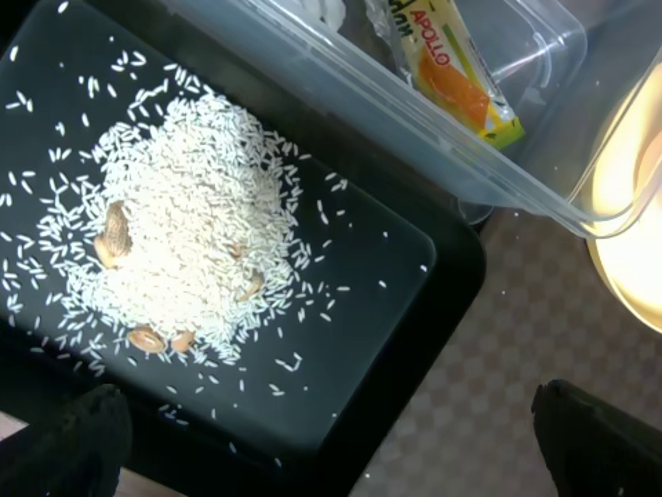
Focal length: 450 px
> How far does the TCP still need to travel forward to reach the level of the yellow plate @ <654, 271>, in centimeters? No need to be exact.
About 19 centimeters.
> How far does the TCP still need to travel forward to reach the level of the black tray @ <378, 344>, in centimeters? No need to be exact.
About 14 centimeters.
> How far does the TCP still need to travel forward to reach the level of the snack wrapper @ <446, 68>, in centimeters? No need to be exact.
About 19 centimeters.
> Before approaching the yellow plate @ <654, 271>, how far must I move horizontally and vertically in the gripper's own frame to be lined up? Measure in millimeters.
215 millimeters right, 69 millimeters down.
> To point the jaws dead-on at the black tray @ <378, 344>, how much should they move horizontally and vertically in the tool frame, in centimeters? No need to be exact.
3 centimeters right, 10 centimeters down.
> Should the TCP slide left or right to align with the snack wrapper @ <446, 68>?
Right.
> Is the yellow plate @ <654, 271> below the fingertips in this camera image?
No.
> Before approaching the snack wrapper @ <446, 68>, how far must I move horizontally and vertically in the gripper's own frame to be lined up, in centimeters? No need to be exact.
6 centimeters right, 5 centimeters up.
